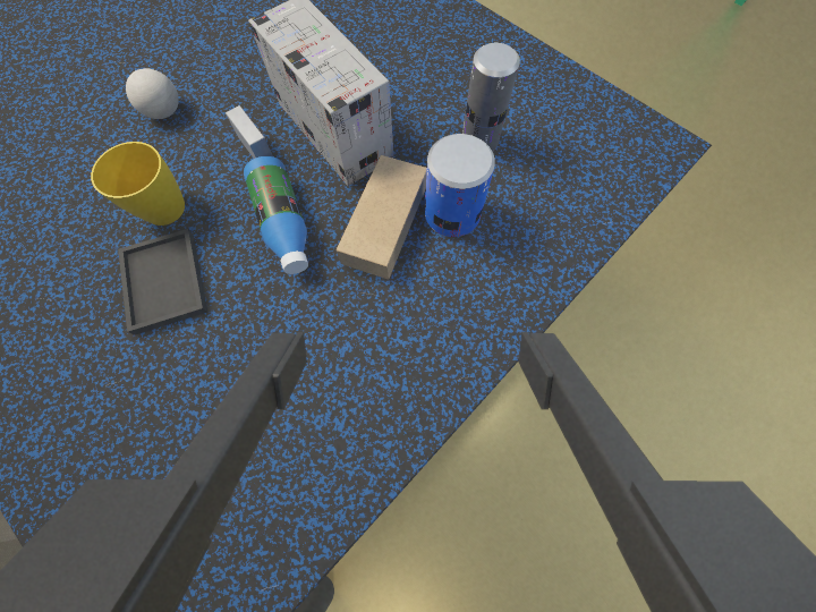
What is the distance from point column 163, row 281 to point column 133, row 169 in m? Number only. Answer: 0.152
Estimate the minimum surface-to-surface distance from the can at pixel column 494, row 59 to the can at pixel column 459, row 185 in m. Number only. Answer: 0.065
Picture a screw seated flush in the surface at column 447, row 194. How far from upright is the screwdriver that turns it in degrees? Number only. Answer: 90
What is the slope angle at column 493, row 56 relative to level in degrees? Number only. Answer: 0
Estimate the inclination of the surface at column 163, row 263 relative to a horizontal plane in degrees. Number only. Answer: 0
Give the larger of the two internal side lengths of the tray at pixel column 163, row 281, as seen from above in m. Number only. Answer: 0.105
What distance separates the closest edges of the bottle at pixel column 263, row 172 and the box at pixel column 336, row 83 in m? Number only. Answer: 0.057
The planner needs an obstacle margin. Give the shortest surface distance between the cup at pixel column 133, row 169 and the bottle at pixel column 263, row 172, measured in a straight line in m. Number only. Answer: 0.083
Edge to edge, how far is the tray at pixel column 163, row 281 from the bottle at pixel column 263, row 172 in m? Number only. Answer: 0.090
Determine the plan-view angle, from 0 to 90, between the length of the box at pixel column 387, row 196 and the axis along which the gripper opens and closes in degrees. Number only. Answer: 71
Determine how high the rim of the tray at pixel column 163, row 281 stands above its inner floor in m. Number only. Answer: 0.008
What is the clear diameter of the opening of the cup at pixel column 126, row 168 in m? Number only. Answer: 0.076
